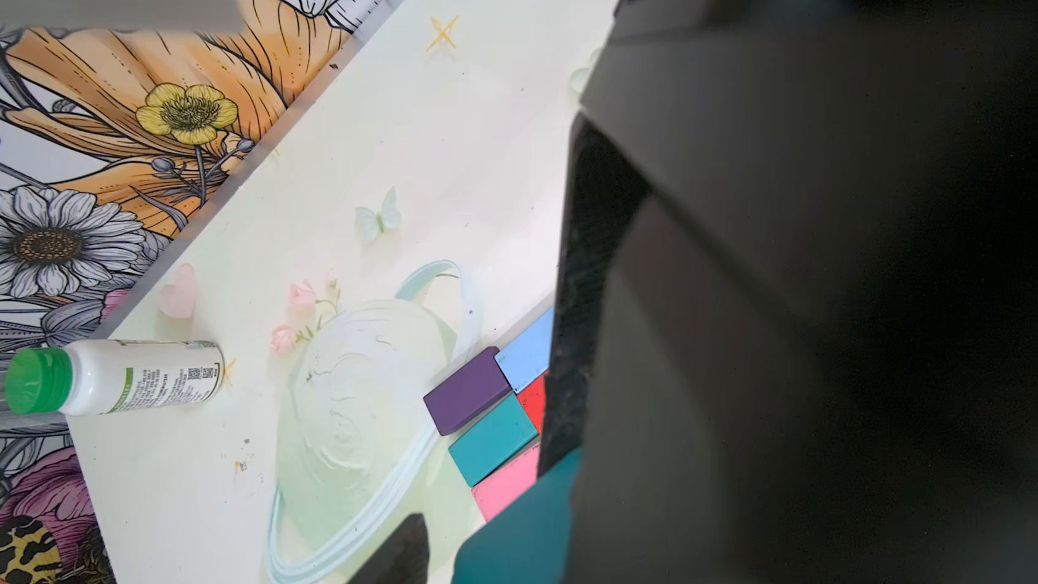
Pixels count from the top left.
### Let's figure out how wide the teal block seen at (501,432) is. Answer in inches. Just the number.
1.2

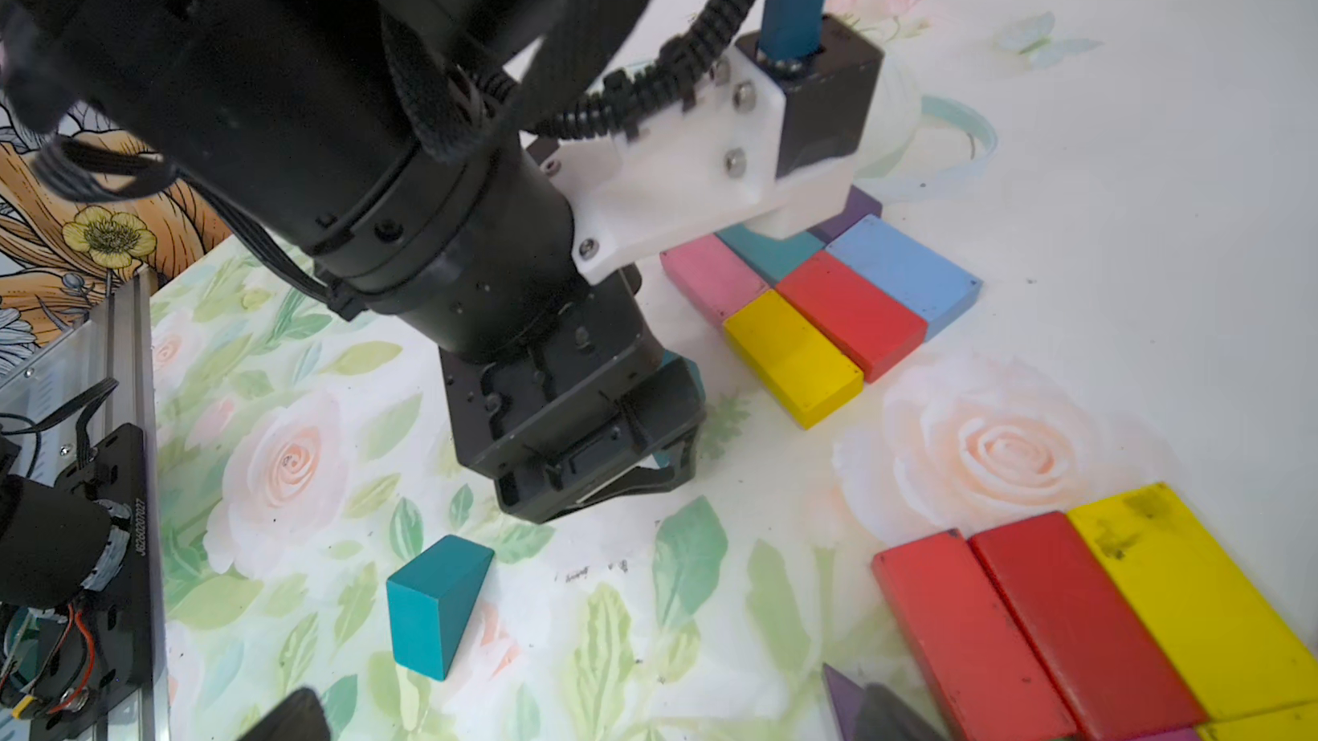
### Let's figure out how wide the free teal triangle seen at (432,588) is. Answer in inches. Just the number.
1.5

